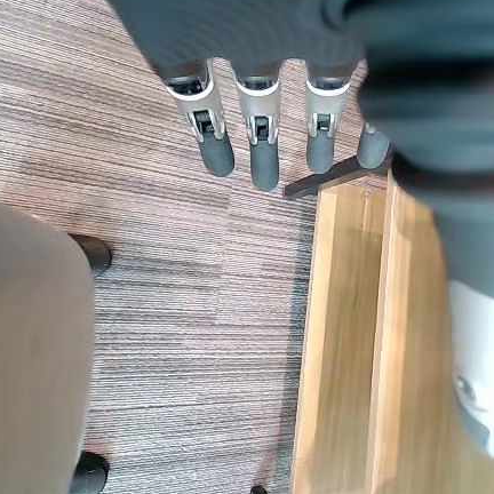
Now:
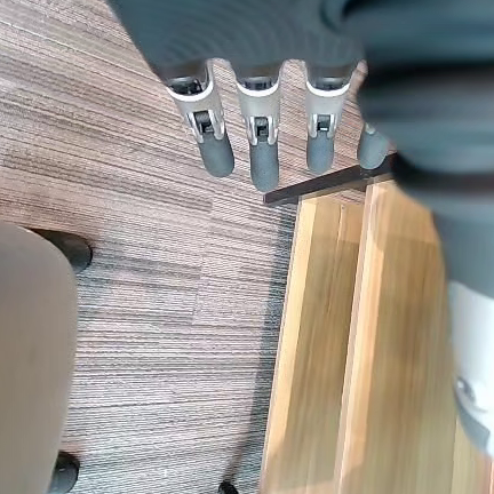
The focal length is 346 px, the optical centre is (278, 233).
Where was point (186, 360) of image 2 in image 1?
[211, 361]
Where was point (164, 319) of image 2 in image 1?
[186, 320]
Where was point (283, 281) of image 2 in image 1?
[307, 277]
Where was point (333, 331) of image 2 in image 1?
[362, 327]
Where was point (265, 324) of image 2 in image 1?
[291, 322]
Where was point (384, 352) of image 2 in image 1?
[417, 351]
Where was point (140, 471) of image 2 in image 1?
[169, 474]
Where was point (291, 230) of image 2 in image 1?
[312, 223]
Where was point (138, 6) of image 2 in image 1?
on the gripper
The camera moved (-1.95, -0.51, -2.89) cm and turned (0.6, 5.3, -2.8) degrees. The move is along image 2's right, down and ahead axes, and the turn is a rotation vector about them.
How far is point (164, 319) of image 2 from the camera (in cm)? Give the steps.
Same point in image 1: (186, 320)
Lens distortion: small
With the camera's turn undone = (186, 320) rotated by (-0.6, -5.3, 2.8) degrees = (146, 321)
Parallax in x = 146 - 164 = -18 px
Pixels from centre = 146 - 278 = -132 px
Depth = (focal length * move right - pixels from centre * move ahead) / parallax = (346 * (-1.95) - (-132) * (-2.89)) / (-18) = (-674.7 - 381.48) / (-18) = -1056.18 / (-18) = 58.7 cm
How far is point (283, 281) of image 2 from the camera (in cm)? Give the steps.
Same point in image 1: (307, 277)
Lens distortion: small
With the camera's turn undone = (307, 277) rotated by (-0.6, -5.3, 2.8) degrees = (273, 281)
Parallax in x = 273 - 283 = -10 px
Pixels from centre = 273 - 278 = -5 px
Depth = (focal length * move right - pixels from centre * move ahead) / parallax = (346 * (-1.95) - (-5) * (-2.89)) / (-10) = (-674.7 - 14.45) / (-10) = -689.15 / (-10) = 68.9 cm
